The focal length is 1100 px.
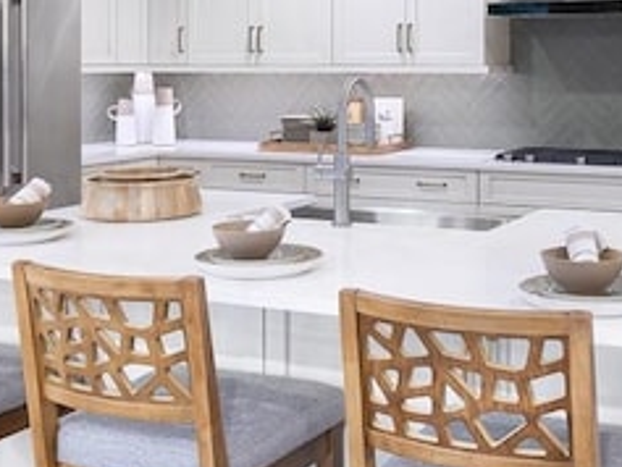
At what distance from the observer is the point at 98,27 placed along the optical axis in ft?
18.7

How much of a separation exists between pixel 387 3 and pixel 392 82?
22.5 inches

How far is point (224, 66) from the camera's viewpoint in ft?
19.3

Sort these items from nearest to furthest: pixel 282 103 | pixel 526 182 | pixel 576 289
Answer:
pixel 576 289 < pixel 526 182 < pixel 282 103

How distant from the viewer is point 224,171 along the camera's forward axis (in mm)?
5662

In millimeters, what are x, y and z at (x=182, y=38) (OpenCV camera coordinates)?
(-703, -1078, 6013)

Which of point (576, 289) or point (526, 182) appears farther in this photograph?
point (526, 182)

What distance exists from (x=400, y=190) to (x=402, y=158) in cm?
15

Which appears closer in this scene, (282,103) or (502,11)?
(502,11)

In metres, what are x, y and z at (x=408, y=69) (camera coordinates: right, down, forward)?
(0.48, -0.81, 5.35)

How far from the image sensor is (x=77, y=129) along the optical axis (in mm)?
5012

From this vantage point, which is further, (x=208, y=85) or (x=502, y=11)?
(x=208, y=85)

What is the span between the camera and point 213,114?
639cm

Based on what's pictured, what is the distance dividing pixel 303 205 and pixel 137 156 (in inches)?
77.9

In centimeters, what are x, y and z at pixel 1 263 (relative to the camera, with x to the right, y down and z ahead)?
(-67, 6, 247)

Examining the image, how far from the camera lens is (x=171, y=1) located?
6.01 metres

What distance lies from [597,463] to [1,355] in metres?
1.54

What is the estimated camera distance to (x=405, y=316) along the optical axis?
1683 mm

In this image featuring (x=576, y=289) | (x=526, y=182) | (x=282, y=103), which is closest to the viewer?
(x=576, y=289)

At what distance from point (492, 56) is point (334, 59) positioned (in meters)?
0.83

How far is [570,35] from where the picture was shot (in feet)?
17.4

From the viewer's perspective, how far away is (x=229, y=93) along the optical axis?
6.34 meters

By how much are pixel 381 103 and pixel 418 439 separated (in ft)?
13.5
